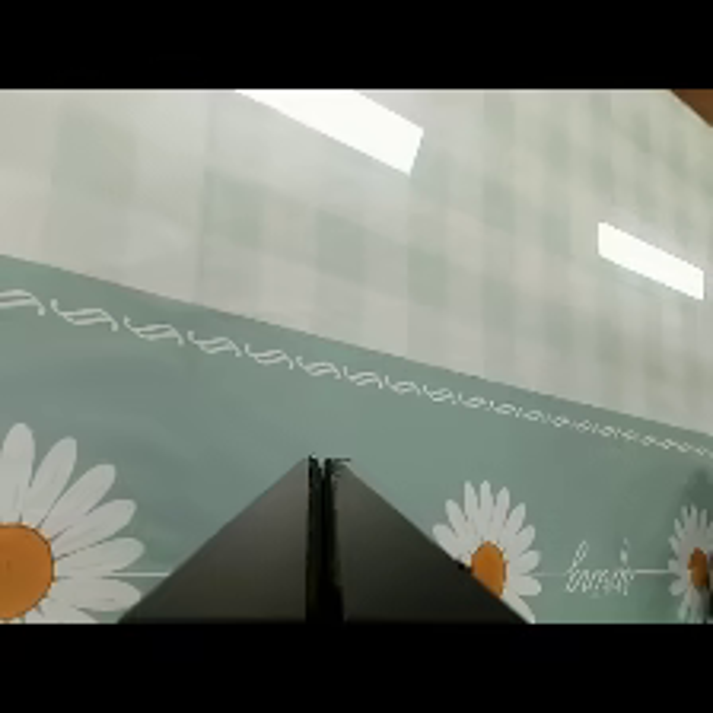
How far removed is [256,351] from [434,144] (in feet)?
0.737

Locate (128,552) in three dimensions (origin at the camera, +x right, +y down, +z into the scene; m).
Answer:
(-0.091, 0.083, 0.344)

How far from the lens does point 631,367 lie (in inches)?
26.79

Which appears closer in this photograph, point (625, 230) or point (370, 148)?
point (370, 148)

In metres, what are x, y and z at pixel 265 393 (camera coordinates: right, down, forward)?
(-0.035, 0.013, 0.408)

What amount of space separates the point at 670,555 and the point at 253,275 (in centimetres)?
48.5

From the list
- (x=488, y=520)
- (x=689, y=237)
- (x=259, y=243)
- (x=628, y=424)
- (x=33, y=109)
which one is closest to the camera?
(x=33, y=109)

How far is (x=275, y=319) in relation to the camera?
419 mm

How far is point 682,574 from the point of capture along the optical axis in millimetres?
689

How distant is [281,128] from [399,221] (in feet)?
0.335

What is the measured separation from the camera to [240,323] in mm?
404

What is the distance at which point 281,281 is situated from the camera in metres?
0.426

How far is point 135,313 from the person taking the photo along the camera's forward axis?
1.192ft

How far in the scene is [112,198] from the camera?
0.363 meters

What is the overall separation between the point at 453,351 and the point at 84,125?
0.274m

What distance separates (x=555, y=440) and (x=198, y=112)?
35.6 centimetres

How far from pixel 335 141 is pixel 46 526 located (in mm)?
282

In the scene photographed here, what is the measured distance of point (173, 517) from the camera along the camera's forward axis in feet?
1.185

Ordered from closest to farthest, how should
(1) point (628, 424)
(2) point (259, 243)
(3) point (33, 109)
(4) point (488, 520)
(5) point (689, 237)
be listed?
(3) point (33, 109), (2) point (259, 243), (4) point (488, 520), (1) point (628, 424), (5) point (689, 237)

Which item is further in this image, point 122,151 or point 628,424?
point 628,424

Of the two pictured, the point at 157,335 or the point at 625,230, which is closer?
the point at 157,335

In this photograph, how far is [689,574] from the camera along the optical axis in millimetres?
698

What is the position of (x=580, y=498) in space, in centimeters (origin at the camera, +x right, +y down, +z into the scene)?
(19.4, 10.1, 59.7)
